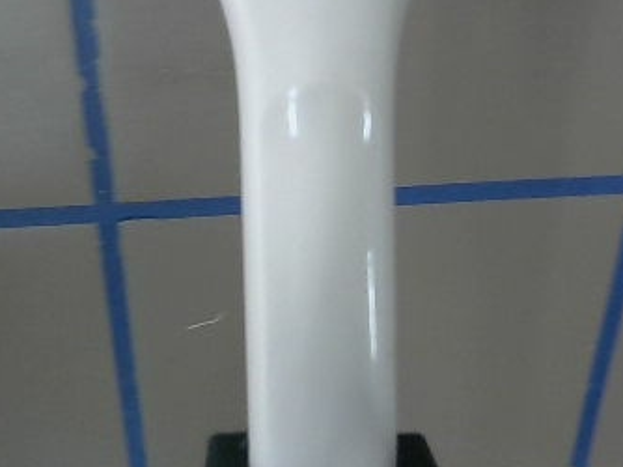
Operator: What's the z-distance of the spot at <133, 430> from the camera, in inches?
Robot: That's 18.0 in.
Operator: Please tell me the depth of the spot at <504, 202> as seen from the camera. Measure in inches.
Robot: Roughly 15.9 in.
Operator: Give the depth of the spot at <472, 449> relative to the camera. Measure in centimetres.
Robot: It's 48.9 cm away.
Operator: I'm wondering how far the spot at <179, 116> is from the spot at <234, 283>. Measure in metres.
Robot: approx 0.090 m
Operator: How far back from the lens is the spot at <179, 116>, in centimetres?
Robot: The depth is 36.3 cm.
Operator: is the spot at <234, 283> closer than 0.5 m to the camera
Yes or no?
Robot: Yes
